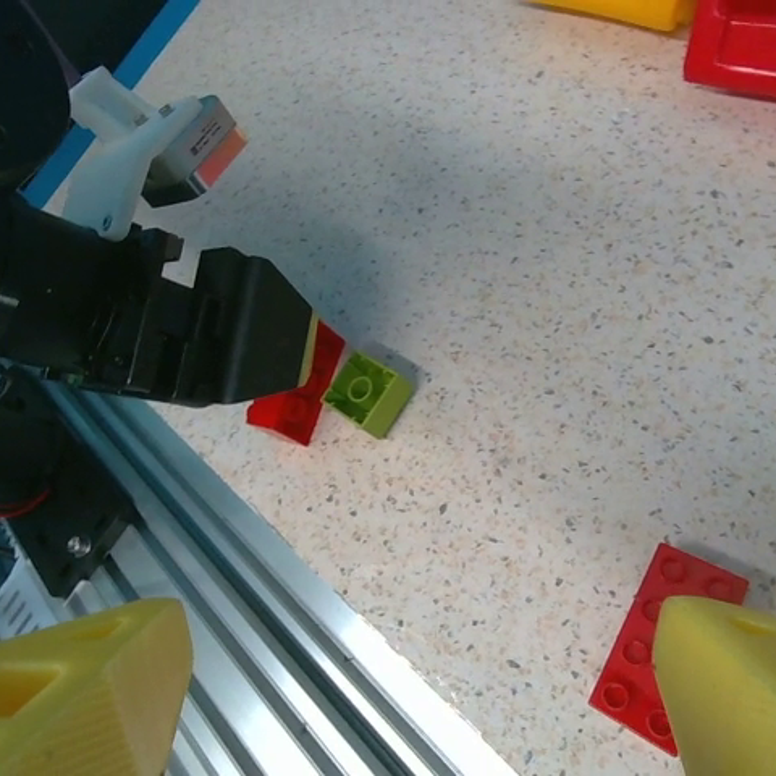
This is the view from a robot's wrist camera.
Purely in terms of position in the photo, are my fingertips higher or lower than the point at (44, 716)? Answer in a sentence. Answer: The fingertips are higher in the photo.
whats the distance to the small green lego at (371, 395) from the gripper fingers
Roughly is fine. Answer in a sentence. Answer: From the end effector fingertips to the small green lego at (371, 395) it is 22 centimeters.
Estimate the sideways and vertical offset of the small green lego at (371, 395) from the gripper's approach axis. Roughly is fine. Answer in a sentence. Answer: Aligning the claw with the small green lego at (371, 395) in the end effector's frame takes 2 centimeters left and 6 centimeters down.
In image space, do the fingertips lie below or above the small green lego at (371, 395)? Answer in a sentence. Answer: In the camera image, the fingertips are below the small green lego at (371, 395).
